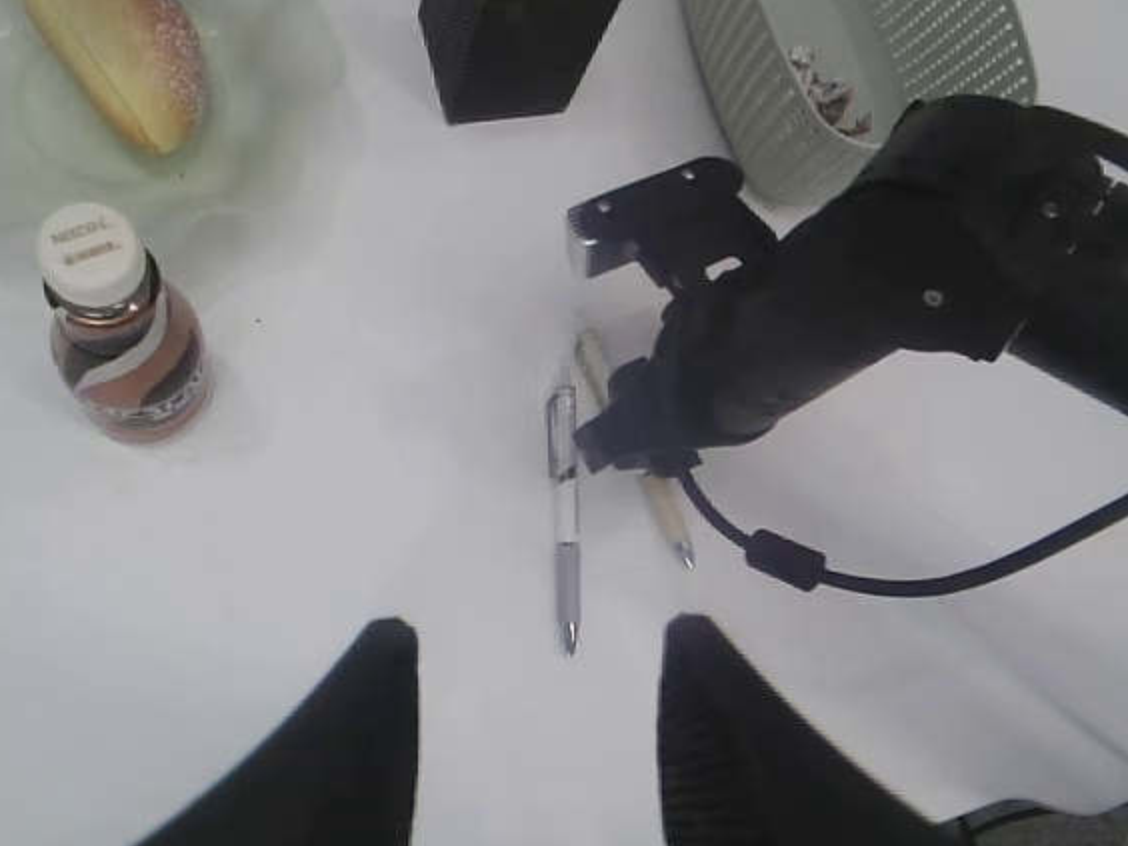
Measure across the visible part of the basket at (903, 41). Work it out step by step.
Real size ≈ 17.4 cm
Edge pixels: (711, 93), (1035, 93)
Size in the image = 1035 − 711 = 324 px
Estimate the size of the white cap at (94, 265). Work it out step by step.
Real size ≈ 3.5 cm
Edge pixels: (66, 209), (115, 307)
Size in the image = √((115 − 66)² + (307 − 209)²) = 110 px
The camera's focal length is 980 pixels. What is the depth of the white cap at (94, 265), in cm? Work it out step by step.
Depth = focal length × real size / size in the image = 980 × 3.5 / 110 = 31.2 cm
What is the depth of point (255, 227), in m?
0.51
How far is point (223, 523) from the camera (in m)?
0.47
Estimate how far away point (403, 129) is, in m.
0.54
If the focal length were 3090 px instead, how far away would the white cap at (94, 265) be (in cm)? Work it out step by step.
Depth = focal length × real size / size in the image = 3090 × 3.5 / 110 = 98.3 cm
